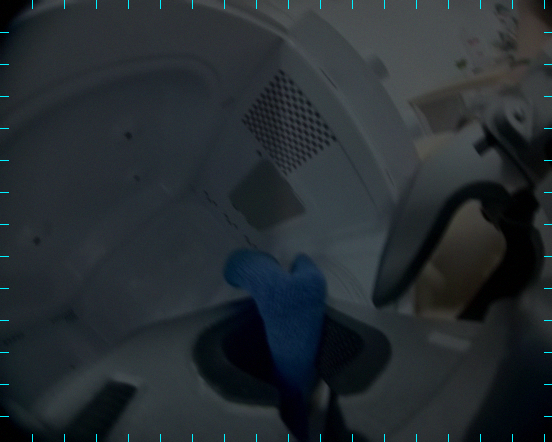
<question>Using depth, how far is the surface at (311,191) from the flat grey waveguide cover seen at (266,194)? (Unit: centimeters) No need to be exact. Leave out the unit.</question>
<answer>6</answer>
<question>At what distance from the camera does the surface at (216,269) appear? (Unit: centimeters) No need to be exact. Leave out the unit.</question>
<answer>26</answer>
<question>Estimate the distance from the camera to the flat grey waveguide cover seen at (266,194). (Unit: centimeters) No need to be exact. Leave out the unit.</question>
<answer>17</answer>
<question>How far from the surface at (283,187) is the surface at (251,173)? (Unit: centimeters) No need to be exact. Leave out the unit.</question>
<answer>4</answer>
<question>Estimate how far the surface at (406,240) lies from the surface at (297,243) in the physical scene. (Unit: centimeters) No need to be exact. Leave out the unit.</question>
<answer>14</answer>
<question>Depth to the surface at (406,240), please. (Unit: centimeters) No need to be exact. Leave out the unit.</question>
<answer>6</answer>
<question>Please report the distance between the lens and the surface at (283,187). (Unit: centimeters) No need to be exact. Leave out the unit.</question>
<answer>15</answer>
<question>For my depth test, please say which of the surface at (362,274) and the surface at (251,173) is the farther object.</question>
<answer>surface at (251,173)</answer>
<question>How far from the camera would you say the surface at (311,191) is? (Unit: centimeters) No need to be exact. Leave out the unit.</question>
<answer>13</answer>
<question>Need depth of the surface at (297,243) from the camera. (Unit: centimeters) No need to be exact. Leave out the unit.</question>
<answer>19</answer>
